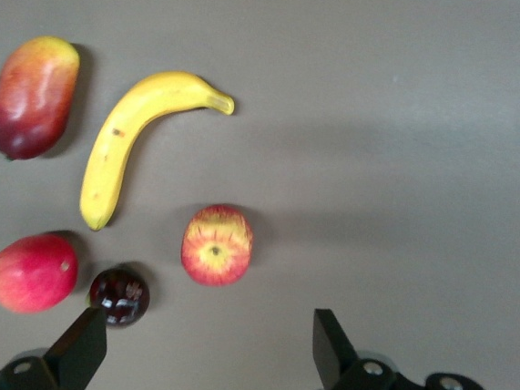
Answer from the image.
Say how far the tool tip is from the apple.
0.149 m
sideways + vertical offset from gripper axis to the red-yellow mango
left: 0.163 m, up: 0.136 m
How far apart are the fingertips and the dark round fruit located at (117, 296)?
0.206 m
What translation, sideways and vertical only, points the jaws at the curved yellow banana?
left: 0.081 m, up: 0.101 m
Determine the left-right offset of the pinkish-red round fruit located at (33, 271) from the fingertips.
left: 0.174 m
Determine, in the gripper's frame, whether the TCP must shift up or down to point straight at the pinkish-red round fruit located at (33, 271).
down
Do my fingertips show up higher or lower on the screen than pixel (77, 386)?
higher
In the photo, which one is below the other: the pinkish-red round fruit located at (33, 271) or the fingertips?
the fingertips
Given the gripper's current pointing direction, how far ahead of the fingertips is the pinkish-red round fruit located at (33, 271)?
0.159 m
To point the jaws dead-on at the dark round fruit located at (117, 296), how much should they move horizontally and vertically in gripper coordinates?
left: 0.100 m, down: 0.052 m
